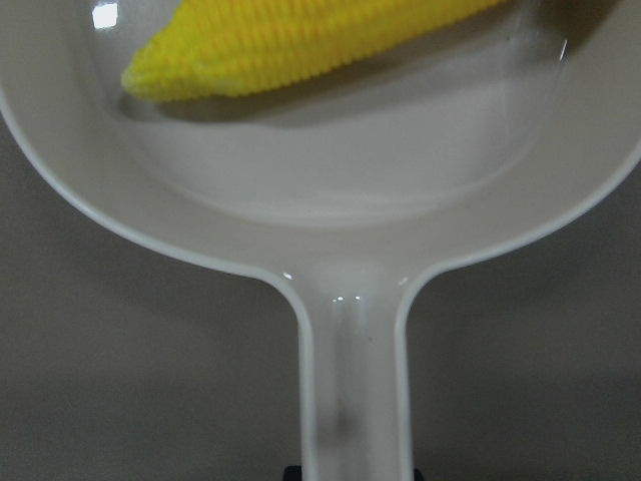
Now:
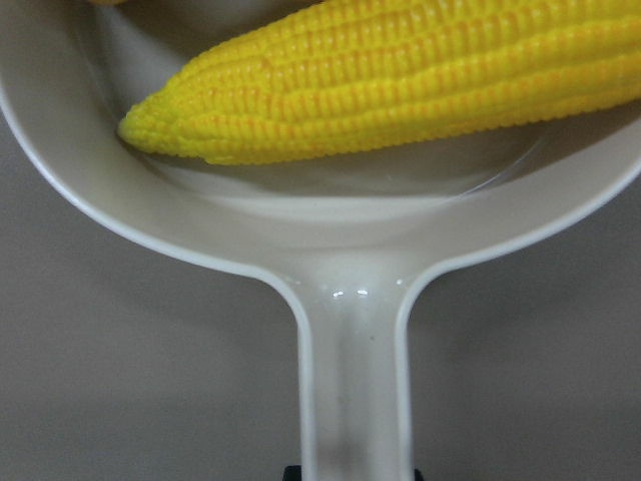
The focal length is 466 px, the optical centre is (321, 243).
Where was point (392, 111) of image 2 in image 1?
moved
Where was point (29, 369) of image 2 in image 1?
out of view
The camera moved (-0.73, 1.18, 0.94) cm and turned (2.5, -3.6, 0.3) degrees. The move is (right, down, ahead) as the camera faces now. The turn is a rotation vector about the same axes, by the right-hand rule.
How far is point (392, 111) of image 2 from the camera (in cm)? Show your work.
Same point in image 1: it moved, so can't triangulate
Depth by eye ~ 14.0 cm
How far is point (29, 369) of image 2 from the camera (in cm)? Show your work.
Same point in image 1: out of view, so can't triangulate
Depth by eye ~ 19.5 cm
